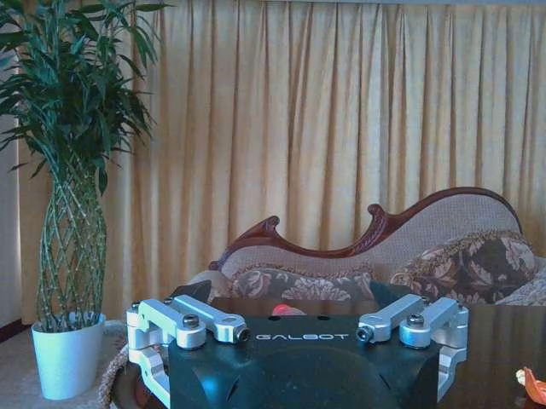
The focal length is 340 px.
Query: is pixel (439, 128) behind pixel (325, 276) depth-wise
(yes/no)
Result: Yes.
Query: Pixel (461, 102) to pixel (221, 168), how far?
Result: About 1.8 m.
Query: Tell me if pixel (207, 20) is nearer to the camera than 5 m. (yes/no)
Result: Yes.
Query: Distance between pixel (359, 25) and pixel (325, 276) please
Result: About 1.8 m.
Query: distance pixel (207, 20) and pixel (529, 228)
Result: About 2.7 m.
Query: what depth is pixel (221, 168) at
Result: About 2.4 m.
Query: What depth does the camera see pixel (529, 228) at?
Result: About 2.4 m.
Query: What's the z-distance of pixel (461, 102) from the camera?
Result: About 2.4 m.
